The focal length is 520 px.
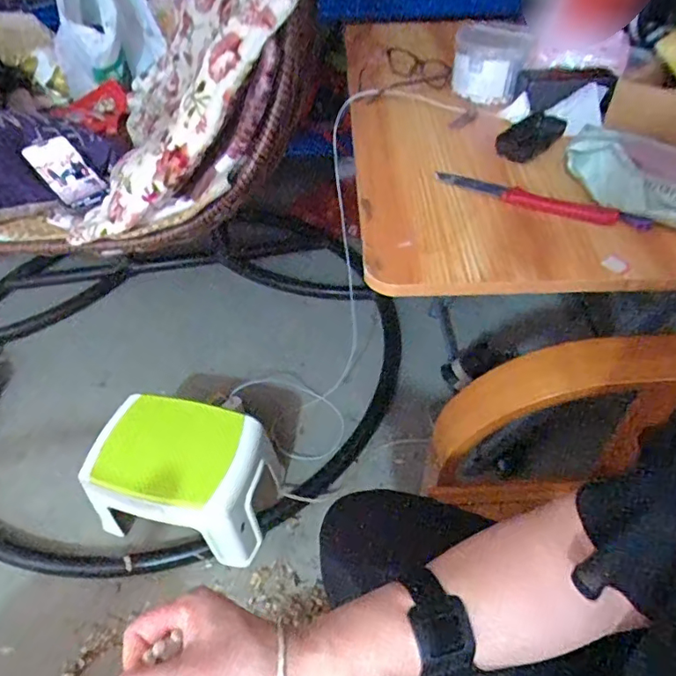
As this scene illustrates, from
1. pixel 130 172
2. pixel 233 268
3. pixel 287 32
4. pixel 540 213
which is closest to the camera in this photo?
pixel 540 213

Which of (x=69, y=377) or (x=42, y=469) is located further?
(x=69, y=377)

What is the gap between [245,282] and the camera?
4.732 feet

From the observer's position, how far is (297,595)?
3.077 ft

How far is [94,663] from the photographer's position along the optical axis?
2.798ft

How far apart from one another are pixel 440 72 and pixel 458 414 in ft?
1.76

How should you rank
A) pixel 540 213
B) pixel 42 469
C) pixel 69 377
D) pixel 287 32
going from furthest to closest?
pixel 69 377 → pixel 42 469 → pixel 287 32 → pixel 540 213

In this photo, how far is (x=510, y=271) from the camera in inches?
19.87

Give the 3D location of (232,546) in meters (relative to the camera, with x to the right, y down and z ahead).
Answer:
(-0.186, 0.369, 0.920)

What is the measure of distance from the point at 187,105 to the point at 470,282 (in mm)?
463

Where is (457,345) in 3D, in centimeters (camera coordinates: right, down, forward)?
(30.8, 1.9, 134.0)

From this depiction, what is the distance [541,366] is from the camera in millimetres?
593

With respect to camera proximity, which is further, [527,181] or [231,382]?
[231,382]

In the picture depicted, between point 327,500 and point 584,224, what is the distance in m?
0.71

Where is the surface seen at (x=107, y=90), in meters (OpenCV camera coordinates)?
(-0.537, -0.578, 1.211)

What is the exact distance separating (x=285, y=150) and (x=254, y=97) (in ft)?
2.43

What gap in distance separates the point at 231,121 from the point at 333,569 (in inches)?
22.35

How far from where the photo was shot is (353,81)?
3.029 feet

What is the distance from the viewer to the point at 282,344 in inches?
52.22

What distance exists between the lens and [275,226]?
1.66 m

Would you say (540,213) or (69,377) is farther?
(69,377)

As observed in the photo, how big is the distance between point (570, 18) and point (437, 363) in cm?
77.1

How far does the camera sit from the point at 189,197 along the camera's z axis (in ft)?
2.49
